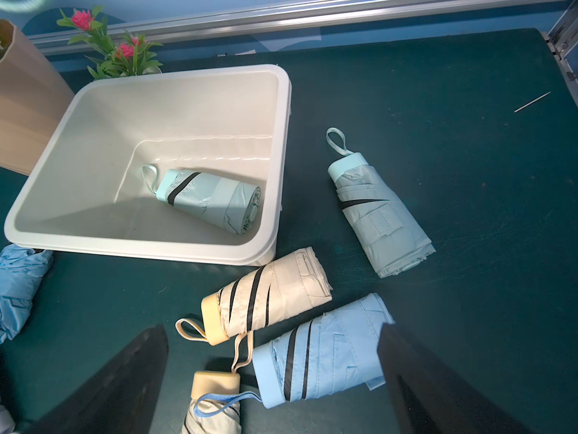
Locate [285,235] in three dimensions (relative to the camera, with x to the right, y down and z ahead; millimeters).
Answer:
(-6, 24, 358)

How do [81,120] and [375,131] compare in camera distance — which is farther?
[375,131]

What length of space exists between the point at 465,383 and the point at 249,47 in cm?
58.6

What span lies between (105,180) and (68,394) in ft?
0.892

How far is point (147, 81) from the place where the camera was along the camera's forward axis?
29.6 cm

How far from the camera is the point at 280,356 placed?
0.276 meters

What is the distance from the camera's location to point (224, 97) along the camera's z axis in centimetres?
30.6

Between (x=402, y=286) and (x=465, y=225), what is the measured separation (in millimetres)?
117

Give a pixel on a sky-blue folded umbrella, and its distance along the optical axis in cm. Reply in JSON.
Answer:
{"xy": [323, 361], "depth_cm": 26.9}

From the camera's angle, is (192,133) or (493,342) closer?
(493,342)

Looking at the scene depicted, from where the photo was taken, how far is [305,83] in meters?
0.473

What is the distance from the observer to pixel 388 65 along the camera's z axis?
0.469 meters

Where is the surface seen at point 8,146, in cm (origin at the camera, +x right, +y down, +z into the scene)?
(-42.9, -10.0, 32.9)

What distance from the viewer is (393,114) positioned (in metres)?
0.424

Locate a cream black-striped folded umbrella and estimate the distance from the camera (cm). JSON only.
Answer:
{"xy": [271, 297], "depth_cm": 29.0}

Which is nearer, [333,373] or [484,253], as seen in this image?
[333,373]

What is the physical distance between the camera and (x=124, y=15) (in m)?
0.449

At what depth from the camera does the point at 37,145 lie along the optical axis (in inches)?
13.78

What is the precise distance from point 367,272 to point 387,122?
0.786 feet
